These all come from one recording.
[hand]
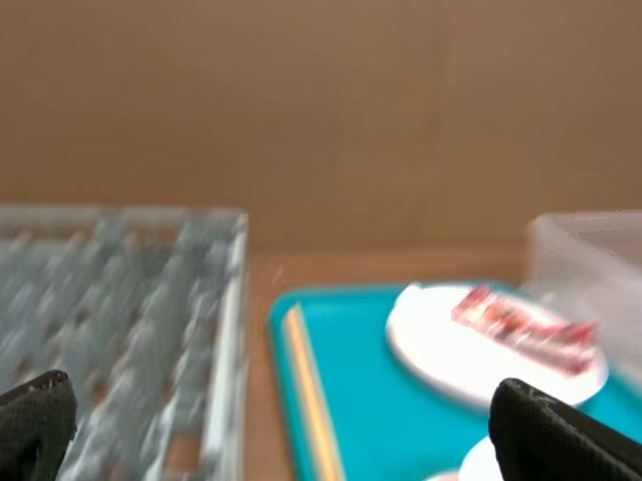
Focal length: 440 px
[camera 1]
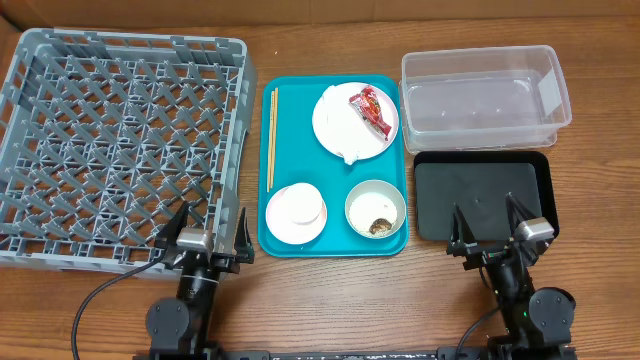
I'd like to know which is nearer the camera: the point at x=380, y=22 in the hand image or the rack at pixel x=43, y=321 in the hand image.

the rack at pixel x=43, y=321 in the hand image

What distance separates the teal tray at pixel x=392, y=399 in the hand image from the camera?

approx. 14.7 in

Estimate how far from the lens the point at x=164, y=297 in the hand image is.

approx. 16.4 in

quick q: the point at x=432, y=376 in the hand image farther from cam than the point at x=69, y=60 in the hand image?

no

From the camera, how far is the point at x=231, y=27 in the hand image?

approx. 20.5 in

